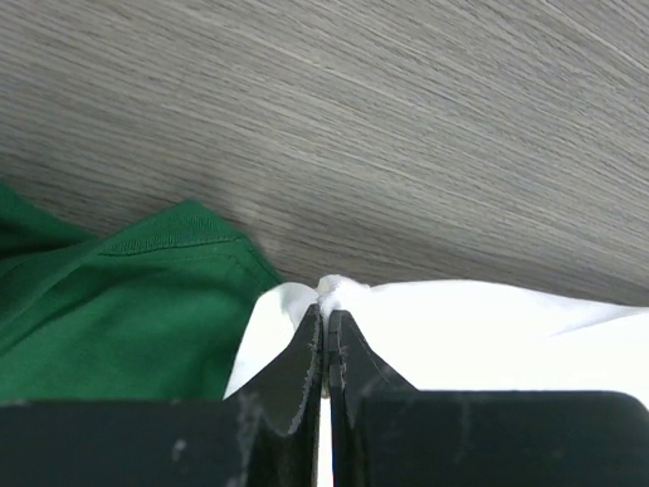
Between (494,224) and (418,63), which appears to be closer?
(418,63)

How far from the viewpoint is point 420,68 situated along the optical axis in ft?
0.715

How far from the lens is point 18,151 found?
0.184 metres

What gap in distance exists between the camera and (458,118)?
229 mm

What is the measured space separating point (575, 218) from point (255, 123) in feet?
0.581

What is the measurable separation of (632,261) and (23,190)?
309 mm

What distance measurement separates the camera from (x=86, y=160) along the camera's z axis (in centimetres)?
19.0

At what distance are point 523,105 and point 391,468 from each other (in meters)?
0.239

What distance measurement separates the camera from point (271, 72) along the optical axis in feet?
0.660

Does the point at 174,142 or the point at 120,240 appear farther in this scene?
the point at 174,142

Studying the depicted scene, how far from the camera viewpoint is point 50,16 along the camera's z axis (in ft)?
0.579

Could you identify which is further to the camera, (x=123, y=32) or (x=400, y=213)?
(x=400, y=213)

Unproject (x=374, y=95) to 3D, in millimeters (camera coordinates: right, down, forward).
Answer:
(22, -64, 215)

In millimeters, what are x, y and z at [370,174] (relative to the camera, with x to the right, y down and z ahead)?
(21, -31, 224)

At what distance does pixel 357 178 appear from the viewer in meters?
0.222

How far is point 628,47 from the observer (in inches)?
9.63

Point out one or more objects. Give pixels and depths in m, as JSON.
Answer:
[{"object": "grey table", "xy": [377, 101], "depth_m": 0.216}, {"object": "dark green t-shirt", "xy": [88, 313], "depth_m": 0.173}]

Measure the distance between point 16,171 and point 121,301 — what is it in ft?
0.205
